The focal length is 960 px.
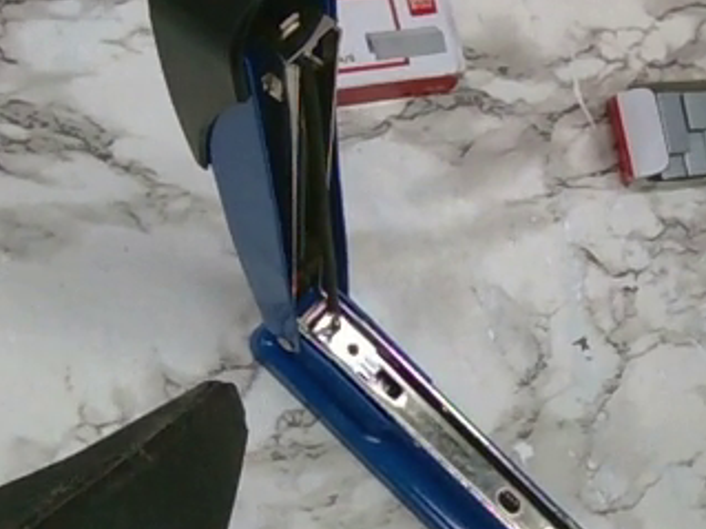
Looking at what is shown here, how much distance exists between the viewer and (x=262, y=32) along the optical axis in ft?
0.572

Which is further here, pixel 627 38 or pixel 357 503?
pixel 627 38

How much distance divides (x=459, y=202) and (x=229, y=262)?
8.4cm

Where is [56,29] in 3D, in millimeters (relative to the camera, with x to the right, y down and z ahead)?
(-87, -70, 310)

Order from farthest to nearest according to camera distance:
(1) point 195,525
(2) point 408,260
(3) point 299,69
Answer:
(2) point 408,260 → (3) point 299,69 → (1) point 195,525

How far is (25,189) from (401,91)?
0.122m

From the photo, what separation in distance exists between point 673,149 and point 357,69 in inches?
5.23

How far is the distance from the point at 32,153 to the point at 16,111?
13mm

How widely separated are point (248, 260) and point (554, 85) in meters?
0.165

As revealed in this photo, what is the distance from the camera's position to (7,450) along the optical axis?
0.288m

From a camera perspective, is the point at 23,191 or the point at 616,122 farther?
the point at 616,122

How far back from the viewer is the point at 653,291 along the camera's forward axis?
366mm

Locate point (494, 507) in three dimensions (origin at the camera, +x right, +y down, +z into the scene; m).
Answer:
(0.046, 0.078, 0.304)

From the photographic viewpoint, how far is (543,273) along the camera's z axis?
0.351 meters

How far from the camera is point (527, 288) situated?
0.348 meters

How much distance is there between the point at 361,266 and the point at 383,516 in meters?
0.083

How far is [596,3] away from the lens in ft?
1.236

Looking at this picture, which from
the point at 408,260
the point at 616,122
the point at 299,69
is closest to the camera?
the point at 299,69

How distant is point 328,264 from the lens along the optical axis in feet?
0.858

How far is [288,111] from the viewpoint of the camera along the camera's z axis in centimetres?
19.1

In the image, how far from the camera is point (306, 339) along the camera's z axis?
0.291 metres

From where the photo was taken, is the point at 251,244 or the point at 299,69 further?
the point at 251,244

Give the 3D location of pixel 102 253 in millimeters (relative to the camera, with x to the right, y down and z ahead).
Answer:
(-72, -3, 304)
